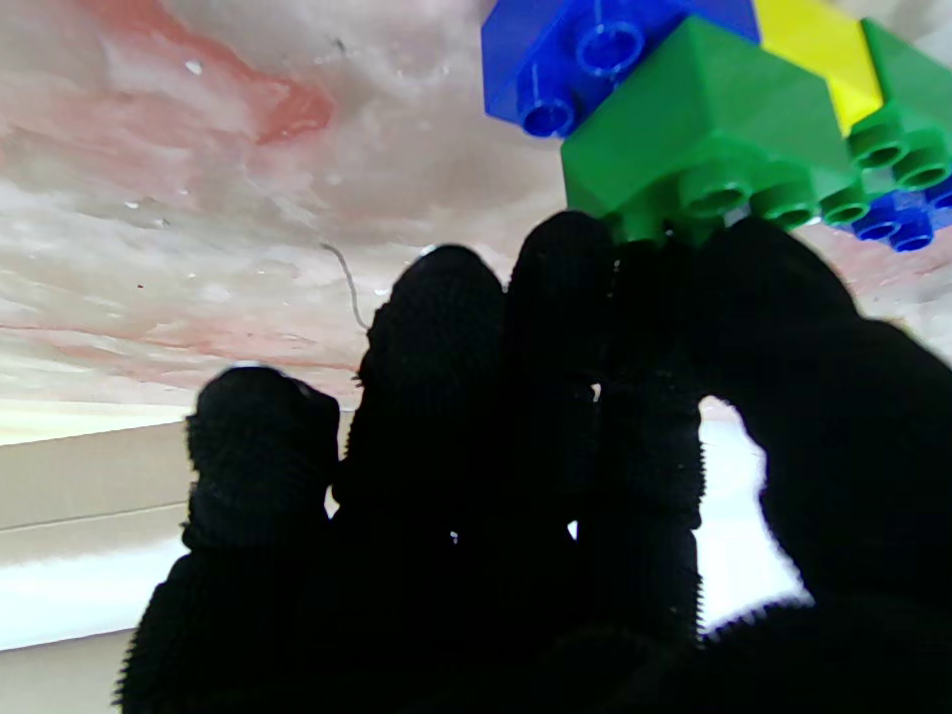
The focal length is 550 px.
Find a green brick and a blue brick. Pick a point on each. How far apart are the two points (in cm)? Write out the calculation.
Green brick: pixel (710, 138), depth ≈ 8.2 cm
Blue brick: pixel (563, 46), depth ≈ 8.3 cm
Difference in the image plane ≈ 2.6 cm
Depth difference = 8.3 − 8.2 = 0.1 cm
Distance = √(difference in the image plane² + depth difference²) = √(2.6² + 0.1²) = 2.6 cm
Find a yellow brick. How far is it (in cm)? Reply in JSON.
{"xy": [813, 36], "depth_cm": 9.4}
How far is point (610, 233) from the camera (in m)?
0.100
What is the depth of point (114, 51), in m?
0.104
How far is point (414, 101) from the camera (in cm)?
11.9
